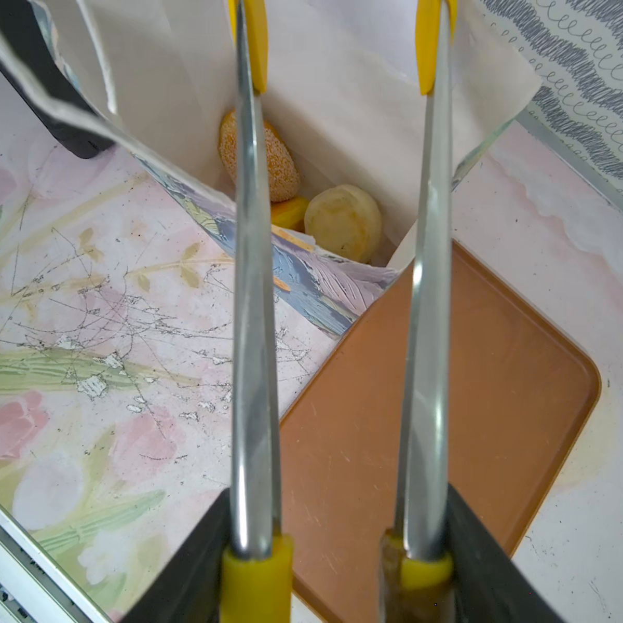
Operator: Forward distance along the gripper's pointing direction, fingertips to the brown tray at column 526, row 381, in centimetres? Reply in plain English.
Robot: Measured along the approach axis, the fingertips are short of the brown tray at column 526, row 381 by 26 cm.
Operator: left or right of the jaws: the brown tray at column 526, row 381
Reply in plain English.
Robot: Aligning the TCP with the brown tray at column 526, row 381 requires a shift to the right.
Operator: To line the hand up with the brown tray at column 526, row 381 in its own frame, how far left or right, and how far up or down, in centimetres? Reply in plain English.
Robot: The in-plane displacement from the gripper axis to the brown tray at column 526, row 381 amounts to 22 cm to the right and 17 cm down.
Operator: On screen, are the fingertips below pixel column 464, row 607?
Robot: No.
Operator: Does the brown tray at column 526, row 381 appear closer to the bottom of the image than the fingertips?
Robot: No.
